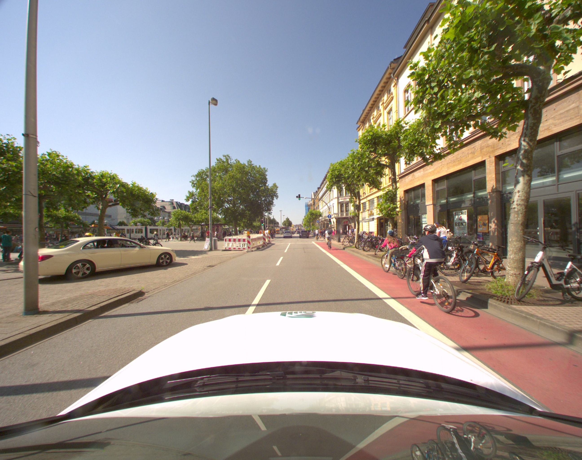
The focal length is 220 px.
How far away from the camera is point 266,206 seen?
46669 millimetres

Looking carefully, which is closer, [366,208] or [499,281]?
[499,281]

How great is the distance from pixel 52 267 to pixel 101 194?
10.5 metres

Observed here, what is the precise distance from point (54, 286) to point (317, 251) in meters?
12.8

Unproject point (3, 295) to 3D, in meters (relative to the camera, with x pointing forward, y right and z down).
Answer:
(5.52, -7.40, 1.68)

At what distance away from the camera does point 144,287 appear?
19.9ft

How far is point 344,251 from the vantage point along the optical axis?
15.8 m

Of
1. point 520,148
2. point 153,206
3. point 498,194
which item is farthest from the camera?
point 153,206

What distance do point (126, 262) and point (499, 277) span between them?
40.1 feet

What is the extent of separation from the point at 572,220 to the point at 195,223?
127 ft

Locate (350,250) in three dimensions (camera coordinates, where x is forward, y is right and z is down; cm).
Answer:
(1544, 392, 152)

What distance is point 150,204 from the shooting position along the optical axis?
54.8 ft

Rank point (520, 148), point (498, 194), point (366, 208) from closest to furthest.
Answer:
point (520, 148) → point (498, 194) → point (366, 208)

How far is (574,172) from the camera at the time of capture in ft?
24.4

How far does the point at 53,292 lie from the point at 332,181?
15.3m

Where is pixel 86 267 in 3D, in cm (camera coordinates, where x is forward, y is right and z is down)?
(789, -754, 140)

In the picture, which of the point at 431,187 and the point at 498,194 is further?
the point at 431,187

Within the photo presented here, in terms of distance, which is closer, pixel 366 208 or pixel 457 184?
pixel 457 184

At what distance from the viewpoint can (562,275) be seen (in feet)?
14.1

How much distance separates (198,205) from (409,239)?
38420 millimetres

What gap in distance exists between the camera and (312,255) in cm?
1302

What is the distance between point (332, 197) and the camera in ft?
183

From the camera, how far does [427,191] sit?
595 inches
